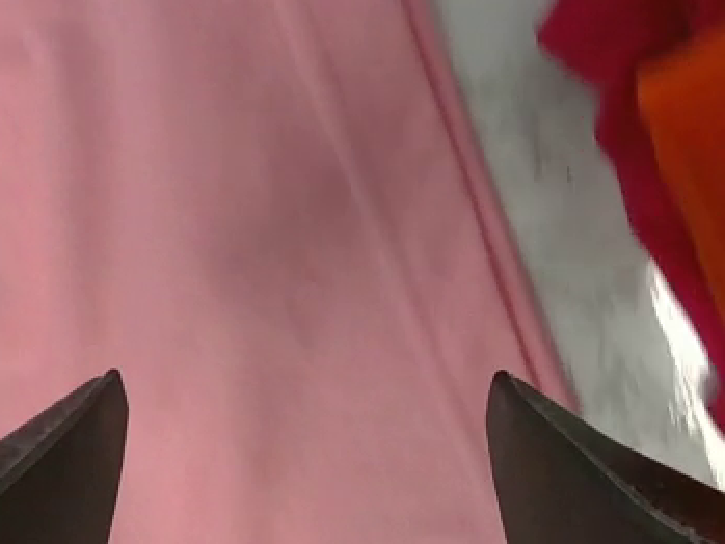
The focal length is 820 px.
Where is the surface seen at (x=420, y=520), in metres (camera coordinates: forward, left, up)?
(0.204, -0.014, -0.062)

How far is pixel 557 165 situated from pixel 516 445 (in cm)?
6.6

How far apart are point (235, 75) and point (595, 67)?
0.075 metres

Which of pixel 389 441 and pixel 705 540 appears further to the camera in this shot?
pixel 389 441

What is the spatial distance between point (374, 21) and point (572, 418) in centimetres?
9.2

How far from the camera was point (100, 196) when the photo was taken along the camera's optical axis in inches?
7.66

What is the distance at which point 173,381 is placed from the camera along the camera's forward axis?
0.677 ft

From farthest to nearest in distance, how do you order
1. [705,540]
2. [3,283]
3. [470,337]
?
[3,283]
[470,337]
[705,540]

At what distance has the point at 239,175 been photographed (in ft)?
0.610

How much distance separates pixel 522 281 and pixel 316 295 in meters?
0.047

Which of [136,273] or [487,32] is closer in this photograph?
[487,32]

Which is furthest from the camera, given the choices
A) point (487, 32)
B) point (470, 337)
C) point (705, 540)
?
point (470, 337)

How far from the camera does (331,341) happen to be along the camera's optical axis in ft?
0.637

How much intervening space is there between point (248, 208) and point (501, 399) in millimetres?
77

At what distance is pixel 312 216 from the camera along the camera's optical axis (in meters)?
0.186

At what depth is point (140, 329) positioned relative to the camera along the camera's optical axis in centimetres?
20.4

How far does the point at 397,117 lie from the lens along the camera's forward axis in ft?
0.574

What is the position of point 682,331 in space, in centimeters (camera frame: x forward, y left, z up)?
(17.7, -6.8, -1.3)

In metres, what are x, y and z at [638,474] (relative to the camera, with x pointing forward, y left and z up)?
(0.099, -0.033, -0.024)

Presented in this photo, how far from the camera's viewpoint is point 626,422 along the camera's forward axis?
0.186m

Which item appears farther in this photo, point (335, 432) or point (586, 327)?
point (335, 432)

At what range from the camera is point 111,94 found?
0.186 metres

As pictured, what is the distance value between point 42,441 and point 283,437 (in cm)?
10.2
